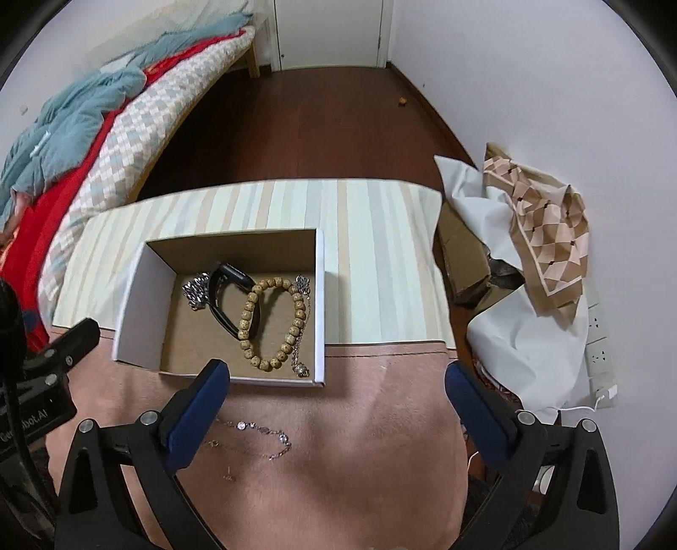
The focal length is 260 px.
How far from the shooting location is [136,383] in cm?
21.1

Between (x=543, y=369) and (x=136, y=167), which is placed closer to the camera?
(x=136, y=167)

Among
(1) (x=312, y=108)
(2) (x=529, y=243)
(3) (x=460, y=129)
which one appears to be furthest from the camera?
(1) (x=312, y=108)

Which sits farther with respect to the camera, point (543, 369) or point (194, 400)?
point (543, 369)

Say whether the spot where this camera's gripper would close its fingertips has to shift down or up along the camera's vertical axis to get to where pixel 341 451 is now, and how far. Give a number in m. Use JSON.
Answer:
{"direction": "down", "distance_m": 0.108}

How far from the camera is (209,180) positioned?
950 mm

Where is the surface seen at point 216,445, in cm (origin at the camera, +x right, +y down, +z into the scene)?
(-11.4, 14.9, 19.4)

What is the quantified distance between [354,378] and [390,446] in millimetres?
74

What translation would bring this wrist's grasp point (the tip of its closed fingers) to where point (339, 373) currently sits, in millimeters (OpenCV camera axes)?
(2, 41, 99)

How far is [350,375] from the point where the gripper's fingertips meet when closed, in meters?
0.108

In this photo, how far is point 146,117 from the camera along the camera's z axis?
17.38 inches

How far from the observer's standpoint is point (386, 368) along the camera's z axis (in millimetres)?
230

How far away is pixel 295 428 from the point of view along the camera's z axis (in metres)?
0.206

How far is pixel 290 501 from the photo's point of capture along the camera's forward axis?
0.572ft

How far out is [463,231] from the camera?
635 millimetres

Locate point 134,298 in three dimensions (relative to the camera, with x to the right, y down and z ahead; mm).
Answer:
(-187, 10, 188)

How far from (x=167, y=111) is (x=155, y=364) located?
0.690 metres

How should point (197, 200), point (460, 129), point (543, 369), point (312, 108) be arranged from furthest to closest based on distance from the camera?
point (312, 108) > point (460, 129) > point (543, 369) > point (197, 200)

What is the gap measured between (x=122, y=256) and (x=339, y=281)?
31.2 centimetres

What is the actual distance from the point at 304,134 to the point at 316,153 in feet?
0.585

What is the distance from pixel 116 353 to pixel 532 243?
2.700 feet

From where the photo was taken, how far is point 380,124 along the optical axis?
1.139m

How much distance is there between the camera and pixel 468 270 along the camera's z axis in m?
0.613

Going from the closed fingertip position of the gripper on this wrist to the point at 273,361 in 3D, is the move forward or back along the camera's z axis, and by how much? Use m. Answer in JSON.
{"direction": "forward", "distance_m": 0.093}

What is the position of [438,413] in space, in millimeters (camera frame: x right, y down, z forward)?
(95, 118, 211)

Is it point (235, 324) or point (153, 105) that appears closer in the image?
point (235, 324)

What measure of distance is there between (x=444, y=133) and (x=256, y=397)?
139.1 centimetres
